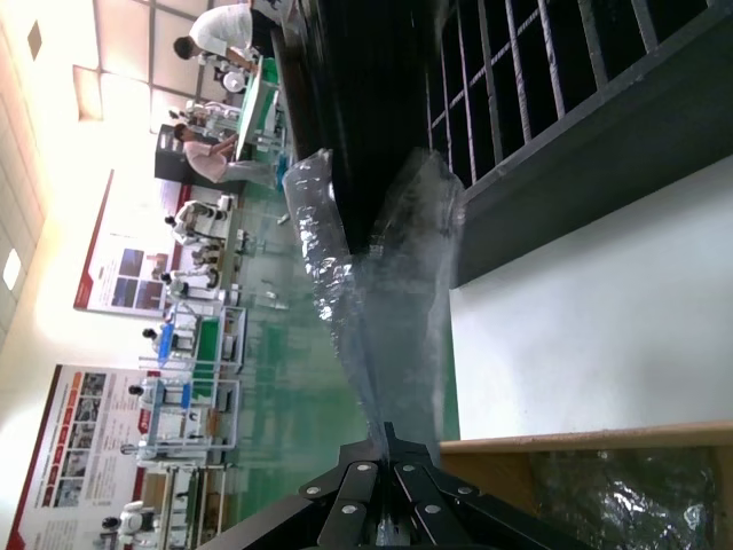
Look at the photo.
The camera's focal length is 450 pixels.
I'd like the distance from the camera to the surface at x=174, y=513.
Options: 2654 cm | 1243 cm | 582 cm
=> 582 cm
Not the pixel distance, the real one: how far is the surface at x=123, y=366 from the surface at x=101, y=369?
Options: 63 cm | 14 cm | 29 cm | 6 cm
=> 29 cm
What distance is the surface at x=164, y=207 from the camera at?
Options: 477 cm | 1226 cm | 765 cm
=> 765 cm
